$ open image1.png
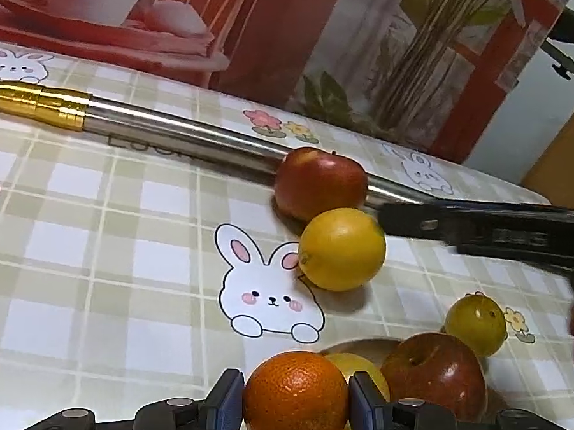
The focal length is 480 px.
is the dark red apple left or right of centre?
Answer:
right
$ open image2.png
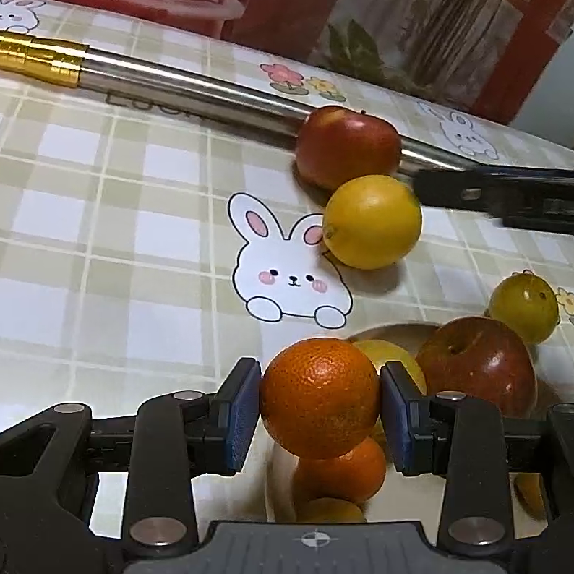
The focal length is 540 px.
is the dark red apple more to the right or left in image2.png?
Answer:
right
